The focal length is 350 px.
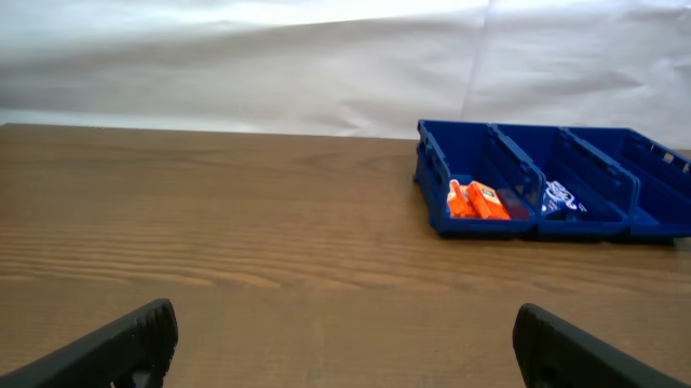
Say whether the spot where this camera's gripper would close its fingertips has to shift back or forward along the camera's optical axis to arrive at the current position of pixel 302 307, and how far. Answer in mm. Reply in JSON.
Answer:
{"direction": "forward", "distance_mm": 204}

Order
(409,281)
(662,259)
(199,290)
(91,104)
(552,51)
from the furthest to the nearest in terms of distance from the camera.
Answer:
(91,104) → (552,51) → (662,259) → (409,281) → (199,290)

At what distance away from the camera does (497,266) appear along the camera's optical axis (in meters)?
0.356

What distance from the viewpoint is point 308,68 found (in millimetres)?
526

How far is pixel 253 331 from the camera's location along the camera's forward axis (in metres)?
0.278

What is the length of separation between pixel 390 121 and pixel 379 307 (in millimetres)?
349

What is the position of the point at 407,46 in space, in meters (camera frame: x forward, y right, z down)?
(0.508, 0.102, -0.216)

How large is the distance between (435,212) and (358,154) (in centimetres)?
20.2

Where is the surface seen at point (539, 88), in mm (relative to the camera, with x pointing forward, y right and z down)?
(544, 315, -166)

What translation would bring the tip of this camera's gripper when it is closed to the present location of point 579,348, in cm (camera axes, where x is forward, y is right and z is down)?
(-2.8, 4.7, -0.5)

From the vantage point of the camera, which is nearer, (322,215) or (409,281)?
(409,281)

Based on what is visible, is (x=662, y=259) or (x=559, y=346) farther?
(x=662, y=259)

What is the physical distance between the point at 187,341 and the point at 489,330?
24.4cm

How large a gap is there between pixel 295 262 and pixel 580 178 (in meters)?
0.353

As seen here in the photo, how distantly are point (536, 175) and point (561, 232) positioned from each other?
2.82 inches

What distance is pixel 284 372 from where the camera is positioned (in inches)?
9.91

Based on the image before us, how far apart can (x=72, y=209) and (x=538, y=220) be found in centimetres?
51.1

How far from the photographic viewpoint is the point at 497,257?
1.206 ft

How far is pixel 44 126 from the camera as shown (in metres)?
0.578

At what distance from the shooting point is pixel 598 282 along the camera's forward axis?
0.342 m

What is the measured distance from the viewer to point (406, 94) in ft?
1.795

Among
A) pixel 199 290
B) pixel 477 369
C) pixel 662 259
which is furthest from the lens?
pixel 662 259

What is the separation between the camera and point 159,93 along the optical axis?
0.548m

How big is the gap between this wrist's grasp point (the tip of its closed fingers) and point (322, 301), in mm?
220

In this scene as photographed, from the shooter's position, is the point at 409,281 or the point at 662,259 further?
the point at 662,259

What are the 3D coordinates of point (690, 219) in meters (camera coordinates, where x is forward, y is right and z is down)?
(0.376, 0.381, 0.026)

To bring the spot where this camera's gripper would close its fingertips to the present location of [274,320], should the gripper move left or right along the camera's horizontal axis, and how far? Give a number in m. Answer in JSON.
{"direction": "left", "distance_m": 0.052}
